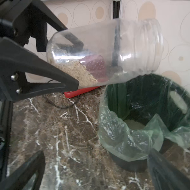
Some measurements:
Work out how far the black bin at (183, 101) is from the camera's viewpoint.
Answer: 25.4 cm
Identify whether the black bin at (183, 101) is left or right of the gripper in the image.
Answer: right
